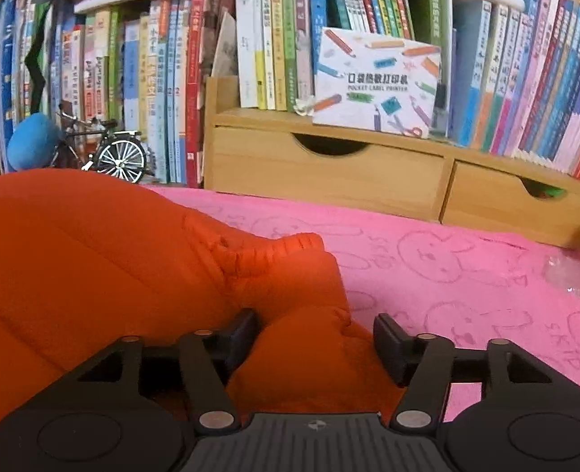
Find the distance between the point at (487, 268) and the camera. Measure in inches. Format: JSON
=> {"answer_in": 10.1}
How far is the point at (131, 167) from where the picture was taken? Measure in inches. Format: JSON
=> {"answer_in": 13.9}
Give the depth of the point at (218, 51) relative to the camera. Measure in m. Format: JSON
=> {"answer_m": 0.303}
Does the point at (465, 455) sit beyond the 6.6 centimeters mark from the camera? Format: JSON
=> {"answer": false}
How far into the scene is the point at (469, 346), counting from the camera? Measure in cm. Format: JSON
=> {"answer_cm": 17.8}
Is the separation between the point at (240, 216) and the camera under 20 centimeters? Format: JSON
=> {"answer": false}
